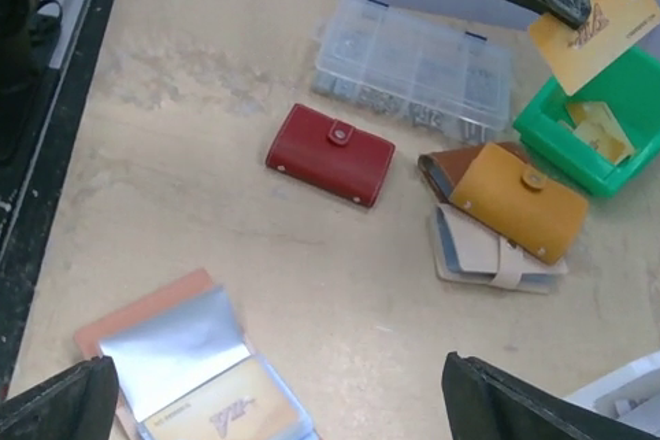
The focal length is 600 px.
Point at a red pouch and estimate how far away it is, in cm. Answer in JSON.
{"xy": [323, 151], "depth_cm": 53.8}
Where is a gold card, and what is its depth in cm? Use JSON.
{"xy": [578, 51], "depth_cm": 38.6}
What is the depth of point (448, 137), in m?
0.62
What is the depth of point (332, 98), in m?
0.62
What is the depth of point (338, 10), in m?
0.65
